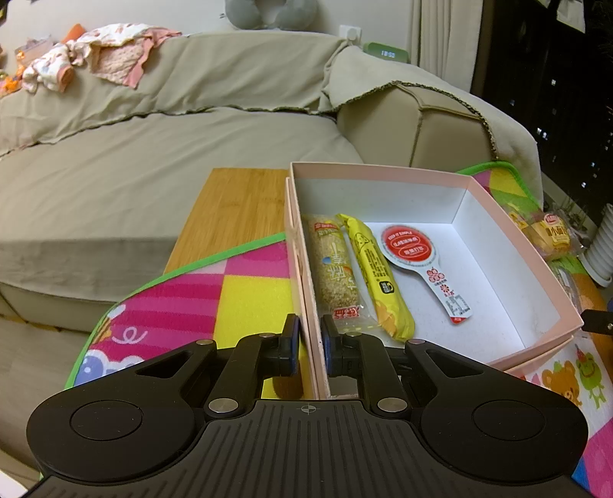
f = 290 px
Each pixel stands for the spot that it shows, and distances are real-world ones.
Measure how far pixel column 484, row 239 and pixel column 261, row 221 are from each other. Use a full sentence.
Answer: In the real scene, pixel column 484, row 239 and pixel column 261, row 221 are separated by 222 millimeters, point to point.
Can you tell how far pixel column 448, row 56 is from the camera? Use a full sentence.
Answer: The camera is separated from pixel column 448, row 56 by 575 millimeters.
How much is the distance from pixel column 448, row 56 to pixel column 354, row 200? Use a full sentence.
Answer: Between pixel column 448, row 56 and pixel column 354, row 200, the distance is 680 millimeters.
How far into the scene is pixel column 350, row 228, counting from the camera? Use a full sentence.
Answer: From the lens, pixel column 350, row 228 is about 240 millimeters away.
